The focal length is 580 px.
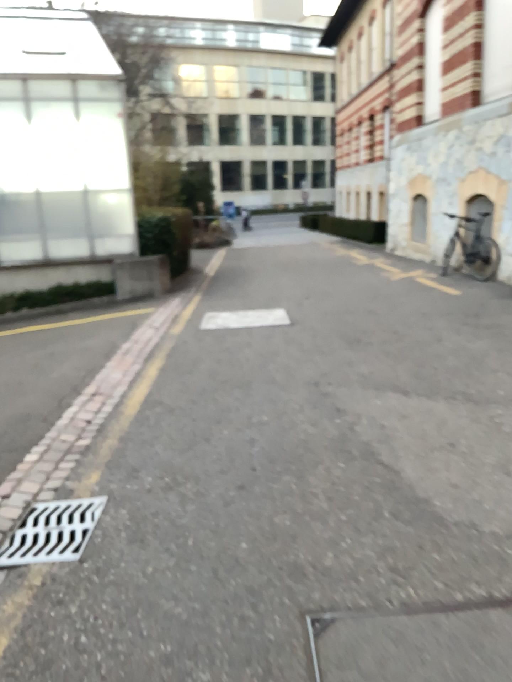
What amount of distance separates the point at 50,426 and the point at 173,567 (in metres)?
1.96

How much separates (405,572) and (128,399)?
2684mm

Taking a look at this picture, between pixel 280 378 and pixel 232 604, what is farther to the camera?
pixel 280 378

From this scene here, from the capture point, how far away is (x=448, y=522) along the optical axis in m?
2.50

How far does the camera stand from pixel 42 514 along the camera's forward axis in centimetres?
276

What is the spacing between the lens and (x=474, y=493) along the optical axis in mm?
2721

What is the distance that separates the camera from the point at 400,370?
4699 mm

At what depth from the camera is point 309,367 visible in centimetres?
493

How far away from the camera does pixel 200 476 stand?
3.06m

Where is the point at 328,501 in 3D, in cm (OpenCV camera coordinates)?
(35, 79, 273)

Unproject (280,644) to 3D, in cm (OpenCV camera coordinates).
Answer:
(8, 99, 183)

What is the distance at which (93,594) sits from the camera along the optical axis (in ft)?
7.05

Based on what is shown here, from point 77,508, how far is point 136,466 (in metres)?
0.49

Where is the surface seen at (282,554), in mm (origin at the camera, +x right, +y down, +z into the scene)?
(112, 892, 2330)

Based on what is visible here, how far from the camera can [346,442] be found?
3383mm

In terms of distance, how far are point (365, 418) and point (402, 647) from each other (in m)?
1.99

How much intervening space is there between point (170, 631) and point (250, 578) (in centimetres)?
38

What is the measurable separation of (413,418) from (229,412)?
123cm

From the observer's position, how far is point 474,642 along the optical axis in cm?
183
